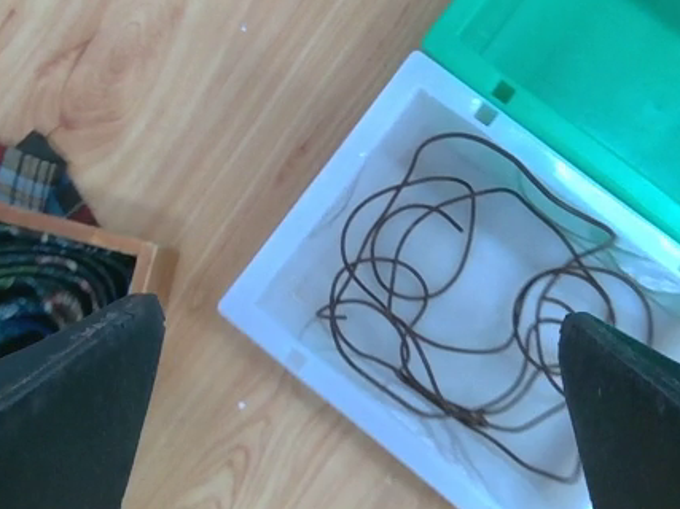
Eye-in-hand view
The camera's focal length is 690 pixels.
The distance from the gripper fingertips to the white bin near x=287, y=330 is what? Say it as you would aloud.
Eleven centimetres
